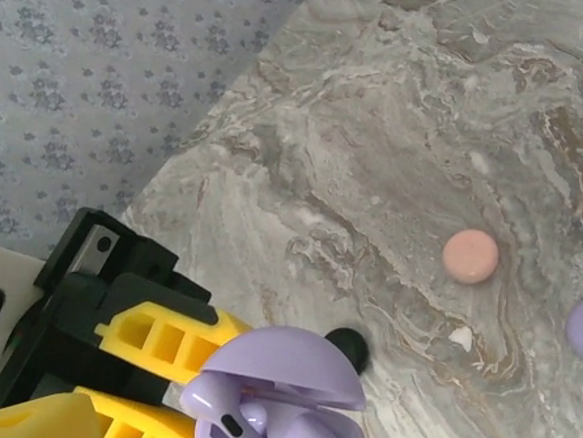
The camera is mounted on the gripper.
Input: In the picture, is the purple charging case located at x=293, y=371 further left or further right than the small pink round disc located at x=469, y=251?
Output: left
Input: In the camera image, is the purple charging case located at x=293, y=371 up or down from the small pink round disc located at x=469, y=251?
Output: down
Input: In this wrist-camera image, is the small pink round disc located at x=469, y=251 closer to the camera than the purple charging case located at x=293, y=371 or farther from it?
Output: farther
